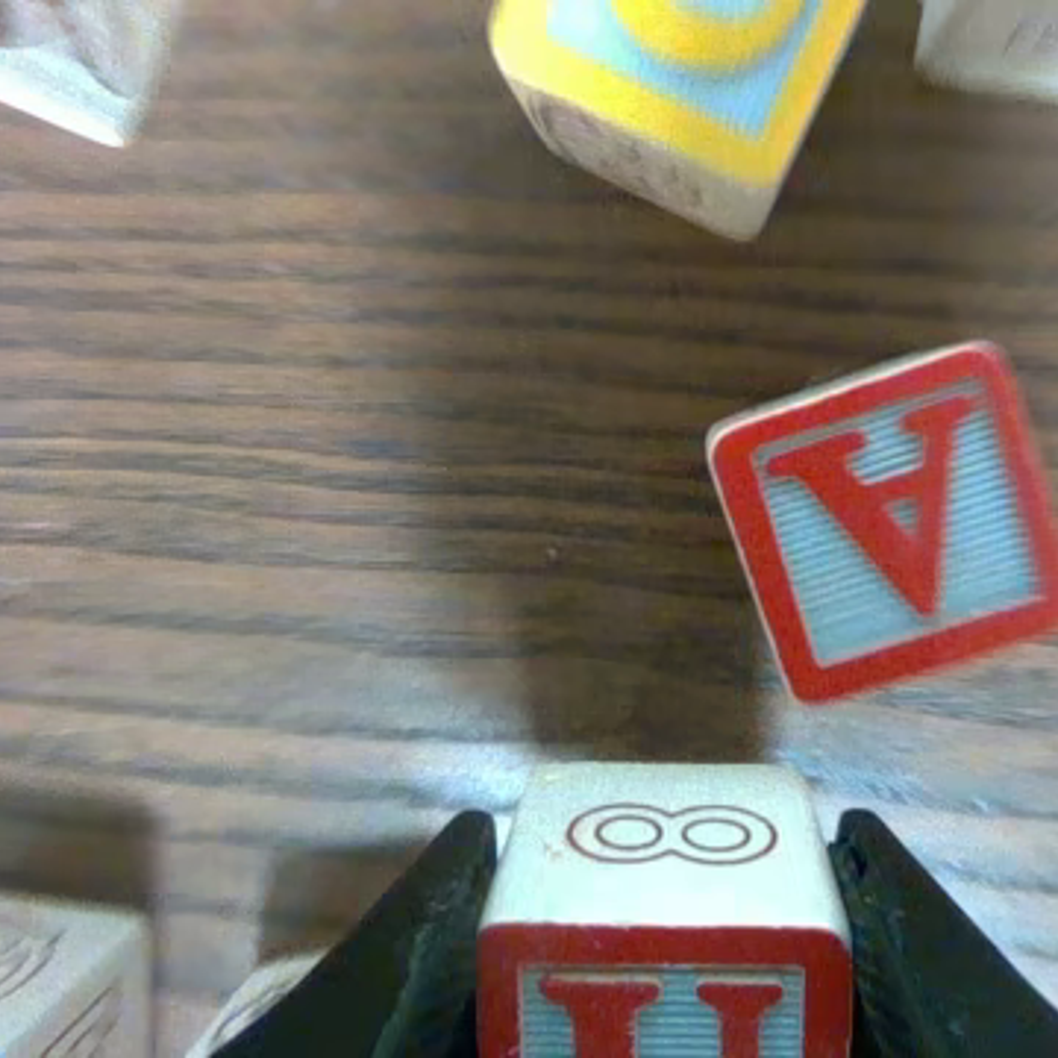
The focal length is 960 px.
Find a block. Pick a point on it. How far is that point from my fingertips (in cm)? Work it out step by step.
Where the fingertips would meet: pixel (638, 868), depth ≈ 9.5 cm
Block: pixel (880, 480), depth ≈ 9.0 cm
Ahead = object depth − fingertip depth = 9.0 − 9.5 = -0.5 cm
Right of the fingertips ≈ 2.3 cm
Down from the fingertips ≈ -3.8 cm
Total distance = √(ahead² + right² + down²) = √((-0.5)² + 2.3² + (-3.8)²) = 4.5 cm
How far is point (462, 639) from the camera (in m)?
0.127
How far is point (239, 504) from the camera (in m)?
0.126
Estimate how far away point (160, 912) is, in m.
0.134
